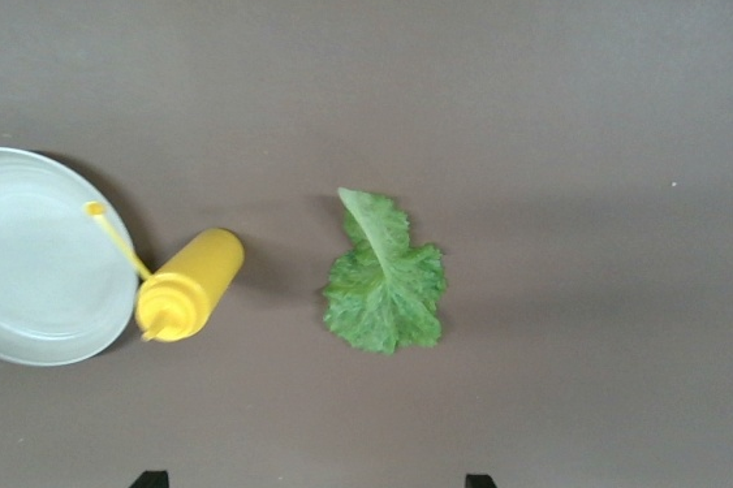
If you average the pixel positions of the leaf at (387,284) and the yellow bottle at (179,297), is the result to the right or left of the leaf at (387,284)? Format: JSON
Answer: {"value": "left"}
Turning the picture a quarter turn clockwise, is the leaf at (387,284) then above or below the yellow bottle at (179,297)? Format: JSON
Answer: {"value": "below"}
